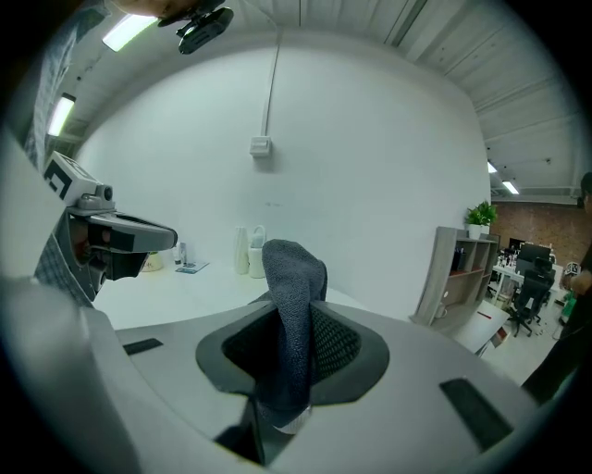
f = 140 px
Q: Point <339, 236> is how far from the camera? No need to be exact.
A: 64 cm
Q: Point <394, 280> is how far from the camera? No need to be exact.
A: 67 cm
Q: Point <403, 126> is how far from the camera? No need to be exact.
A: 55 cm
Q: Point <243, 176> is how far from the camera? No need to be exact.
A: 61 cm
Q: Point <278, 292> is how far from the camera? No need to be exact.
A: 10 cm
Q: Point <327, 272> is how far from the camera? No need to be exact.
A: 67 cm
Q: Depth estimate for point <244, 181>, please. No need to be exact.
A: 61 cm
